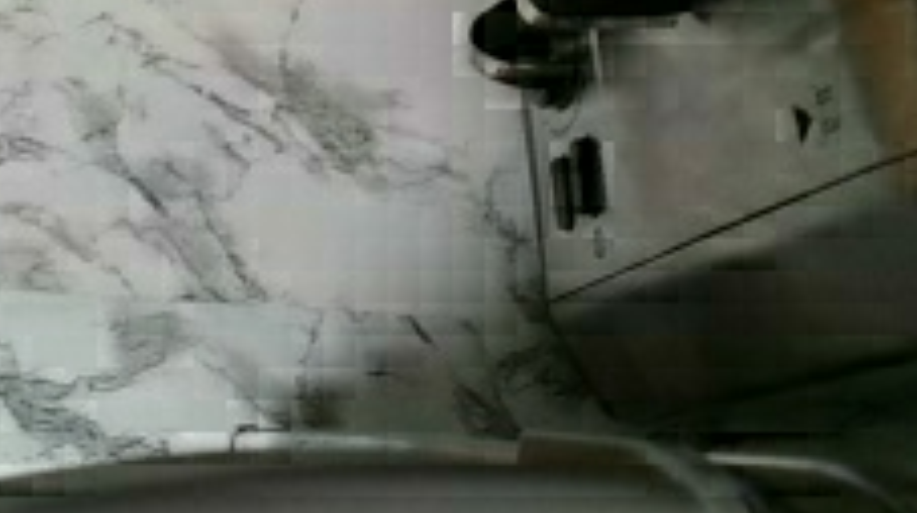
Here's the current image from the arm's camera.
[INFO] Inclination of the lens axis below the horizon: 74°
